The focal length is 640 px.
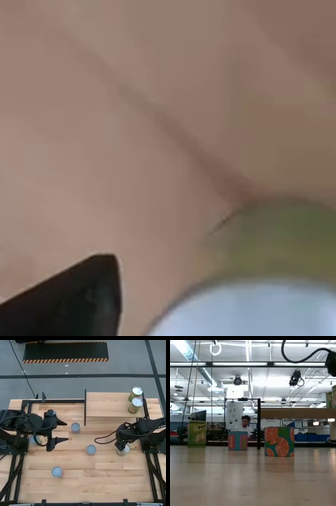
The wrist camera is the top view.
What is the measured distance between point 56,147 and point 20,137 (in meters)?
0.01

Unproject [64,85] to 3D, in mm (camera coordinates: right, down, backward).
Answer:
(-36, -30, -242)

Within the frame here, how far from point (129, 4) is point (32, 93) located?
0.157ft

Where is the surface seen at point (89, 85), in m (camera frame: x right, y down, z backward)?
(-0.027, -0.029, -0.240)

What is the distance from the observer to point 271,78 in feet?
0.74

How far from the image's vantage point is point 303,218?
229 millimetres

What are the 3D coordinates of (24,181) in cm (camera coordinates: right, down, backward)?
(-5.1, 0.5, -25.0)

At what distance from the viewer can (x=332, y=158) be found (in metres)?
0.22

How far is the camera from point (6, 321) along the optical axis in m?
0.08

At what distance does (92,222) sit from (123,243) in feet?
0.05

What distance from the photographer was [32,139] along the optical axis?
247 millimetres

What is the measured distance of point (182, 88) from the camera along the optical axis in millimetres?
233

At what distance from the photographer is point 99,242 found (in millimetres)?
247

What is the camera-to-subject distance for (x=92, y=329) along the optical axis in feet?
0.31

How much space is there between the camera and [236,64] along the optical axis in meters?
0.23

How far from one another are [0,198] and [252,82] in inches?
4.05
